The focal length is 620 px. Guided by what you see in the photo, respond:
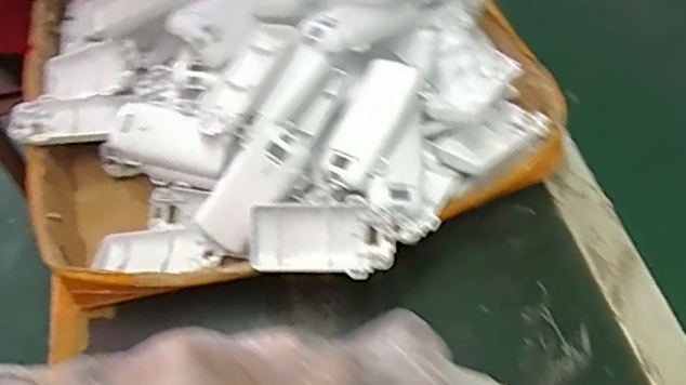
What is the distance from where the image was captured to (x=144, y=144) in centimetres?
45.9

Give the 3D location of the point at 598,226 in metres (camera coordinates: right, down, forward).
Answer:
(0.201, 0.027, 0.485)

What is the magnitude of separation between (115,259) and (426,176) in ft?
0.81

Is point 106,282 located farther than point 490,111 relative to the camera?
No

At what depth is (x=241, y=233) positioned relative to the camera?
441 mm

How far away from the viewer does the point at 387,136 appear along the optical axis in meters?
0.42

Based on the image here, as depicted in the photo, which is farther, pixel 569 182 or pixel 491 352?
pixel 569 182

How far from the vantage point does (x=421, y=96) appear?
471mm

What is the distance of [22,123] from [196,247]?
17.3 centimetres

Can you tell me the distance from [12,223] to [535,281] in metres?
1.12

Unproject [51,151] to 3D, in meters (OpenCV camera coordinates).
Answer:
(-0.226, -0.031, 0.479)

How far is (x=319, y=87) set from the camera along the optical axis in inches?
17.74

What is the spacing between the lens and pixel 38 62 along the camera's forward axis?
1.769ft

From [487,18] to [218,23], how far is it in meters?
0.24

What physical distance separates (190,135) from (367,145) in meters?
0.13

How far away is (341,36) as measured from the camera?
43.5 cm

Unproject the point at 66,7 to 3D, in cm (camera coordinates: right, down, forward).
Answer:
(-25.6, -17.2, 57.2)

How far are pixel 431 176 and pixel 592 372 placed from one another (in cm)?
17.7

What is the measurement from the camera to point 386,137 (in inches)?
16.63

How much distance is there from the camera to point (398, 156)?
0.43 m
